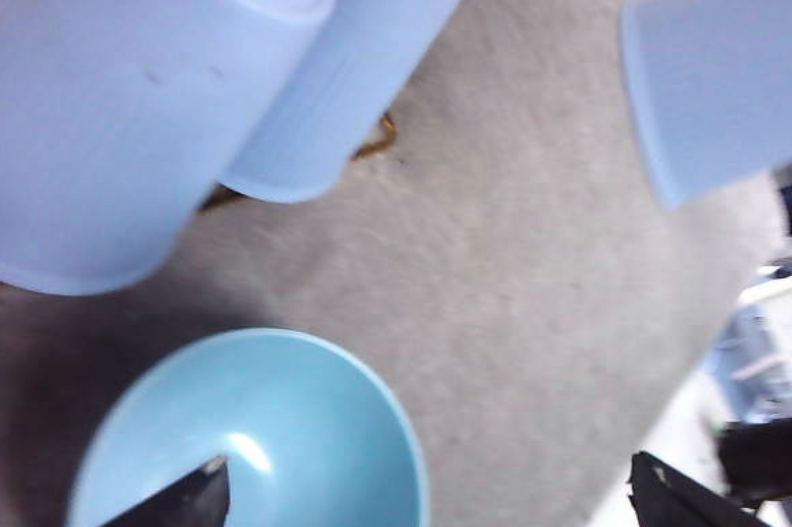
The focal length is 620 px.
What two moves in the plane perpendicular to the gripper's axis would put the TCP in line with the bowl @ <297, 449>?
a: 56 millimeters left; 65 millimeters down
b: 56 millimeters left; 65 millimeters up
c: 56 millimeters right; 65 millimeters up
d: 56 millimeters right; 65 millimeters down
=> a
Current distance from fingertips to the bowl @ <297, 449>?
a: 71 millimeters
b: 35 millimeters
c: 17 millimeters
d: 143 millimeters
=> d
